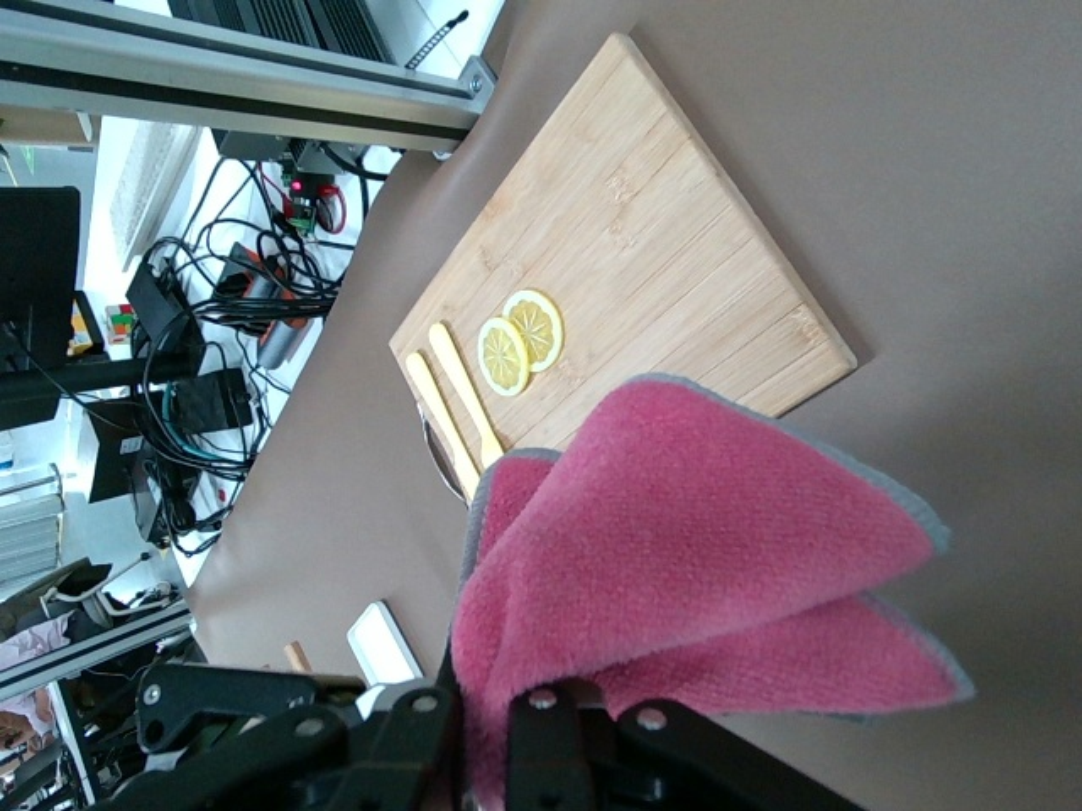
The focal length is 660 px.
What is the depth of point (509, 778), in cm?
9.0
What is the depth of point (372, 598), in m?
0.736
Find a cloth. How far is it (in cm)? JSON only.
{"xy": [688, 558], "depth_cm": 13.7}
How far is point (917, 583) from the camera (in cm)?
33.3
